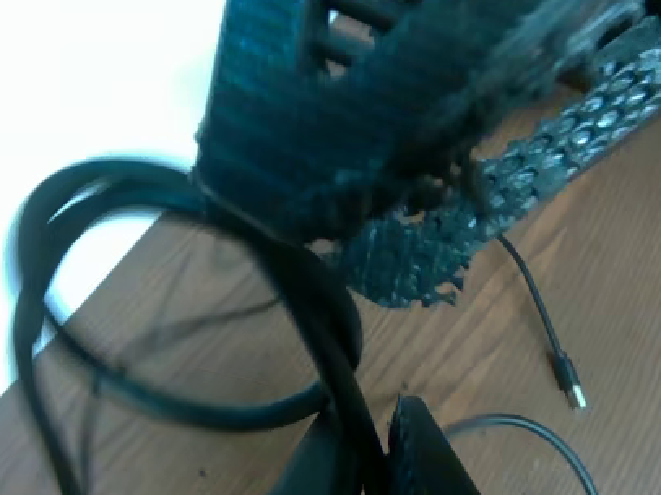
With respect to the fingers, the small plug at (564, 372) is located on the right.
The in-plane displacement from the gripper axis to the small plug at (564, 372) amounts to 12.0cm to the right and 14.9cm down.
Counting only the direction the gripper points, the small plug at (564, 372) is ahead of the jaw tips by 19.6cm.
